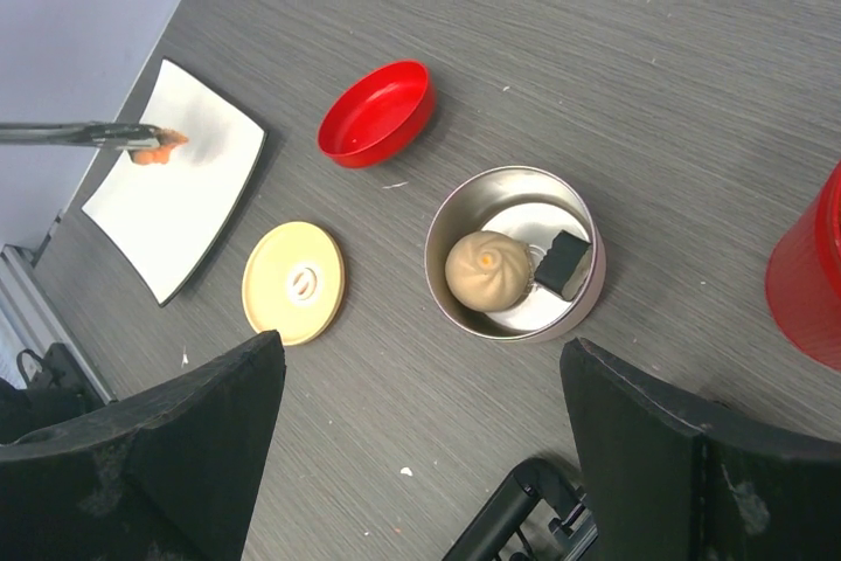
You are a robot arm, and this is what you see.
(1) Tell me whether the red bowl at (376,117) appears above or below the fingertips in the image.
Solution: Above
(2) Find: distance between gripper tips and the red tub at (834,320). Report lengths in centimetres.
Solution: 19.1
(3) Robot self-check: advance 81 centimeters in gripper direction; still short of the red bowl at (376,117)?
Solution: No
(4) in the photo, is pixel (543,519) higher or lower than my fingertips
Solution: Lower
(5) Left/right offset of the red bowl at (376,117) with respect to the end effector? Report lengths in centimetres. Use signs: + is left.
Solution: 4.5
